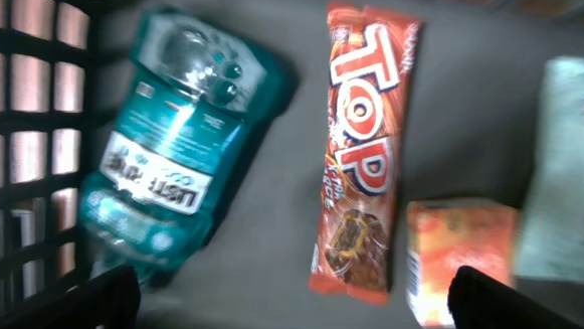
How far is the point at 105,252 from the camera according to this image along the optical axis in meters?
0.185

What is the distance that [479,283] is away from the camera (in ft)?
0.263

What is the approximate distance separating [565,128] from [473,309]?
0.167m

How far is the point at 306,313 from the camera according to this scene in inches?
8.72

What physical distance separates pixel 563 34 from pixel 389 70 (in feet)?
0.336

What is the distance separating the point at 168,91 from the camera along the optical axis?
16.6 cm

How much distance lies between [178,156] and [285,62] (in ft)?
0.274

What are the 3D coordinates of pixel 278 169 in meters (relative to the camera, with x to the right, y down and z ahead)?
(-0.008, 0.003, 0.207)

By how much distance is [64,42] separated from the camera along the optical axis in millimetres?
174

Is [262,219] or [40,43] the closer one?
[40,43]

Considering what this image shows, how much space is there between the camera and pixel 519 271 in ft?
0.663

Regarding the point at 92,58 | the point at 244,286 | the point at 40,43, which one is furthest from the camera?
the point at 244,286

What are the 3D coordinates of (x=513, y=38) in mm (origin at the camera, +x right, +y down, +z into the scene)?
(129, -73, 190)

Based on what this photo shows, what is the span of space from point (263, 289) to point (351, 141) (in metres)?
0.115

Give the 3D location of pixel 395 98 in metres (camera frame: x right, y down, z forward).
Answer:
(0.060, -0.038, 0.190)

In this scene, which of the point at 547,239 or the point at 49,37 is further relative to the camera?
the point at 547,239

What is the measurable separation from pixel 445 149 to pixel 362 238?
76 millimetres

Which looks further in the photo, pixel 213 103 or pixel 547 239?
pixel 547 239

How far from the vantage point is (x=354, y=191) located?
19.6cm

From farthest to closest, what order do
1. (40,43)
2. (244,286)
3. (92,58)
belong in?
(244,286) → (92,58) → (40,43)

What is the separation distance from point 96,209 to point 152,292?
3.18 inches

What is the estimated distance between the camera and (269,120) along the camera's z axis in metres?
0.202

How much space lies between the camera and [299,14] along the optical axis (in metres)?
0.192
